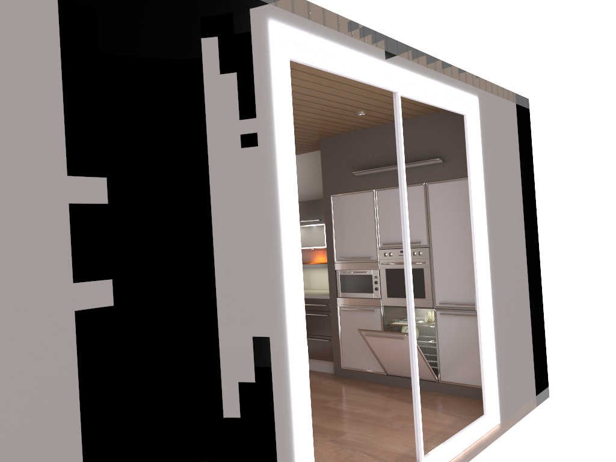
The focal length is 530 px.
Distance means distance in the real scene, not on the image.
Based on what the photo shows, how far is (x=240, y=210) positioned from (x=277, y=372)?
765 mm

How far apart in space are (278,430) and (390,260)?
326cm

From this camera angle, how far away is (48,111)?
1.75 metres

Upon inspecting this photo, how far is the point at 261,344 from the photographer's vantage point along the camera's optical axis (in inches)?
94.0

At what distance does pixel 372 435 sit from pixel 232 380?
2312 millimetres

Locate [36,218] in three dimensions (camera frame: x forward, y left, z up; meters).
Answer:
(1.70, 0.86, 0.04)

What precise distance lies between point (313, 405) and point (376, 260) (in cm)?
160

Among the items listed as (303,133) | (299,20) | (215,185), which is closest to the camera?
(215,185)

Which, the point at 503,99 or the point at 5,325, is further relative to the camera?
the point at 503,99

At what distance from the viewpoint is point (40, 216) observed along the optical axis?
1707 mm

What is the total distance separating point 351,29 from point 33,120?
1917mm

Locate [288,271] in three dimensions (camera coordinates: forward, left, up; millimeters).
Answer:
(2546, 93, -191)

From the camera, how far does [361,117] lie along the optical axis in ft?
16.8

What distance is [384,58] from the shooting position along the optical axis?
329 cm

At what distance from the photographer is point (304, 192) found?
7059 mm

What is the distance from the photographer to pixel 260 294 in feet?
7.89

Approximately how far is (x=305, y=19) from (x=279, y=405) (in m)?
1.92

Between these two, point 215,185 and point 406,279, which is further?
point 406,279

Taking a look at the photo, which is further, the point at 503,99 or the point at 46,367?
the point at 503,99

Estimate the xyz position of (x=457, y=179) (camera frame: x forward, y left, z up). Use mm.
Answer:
(4981, -1396, 480)

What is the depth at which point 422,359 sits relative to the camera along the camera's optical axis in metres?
5.04

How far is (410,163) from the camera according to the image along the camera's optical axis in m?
5.15

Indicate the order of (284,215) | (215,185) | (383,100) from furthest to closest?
(383,100)
(284,215)
(215,185)
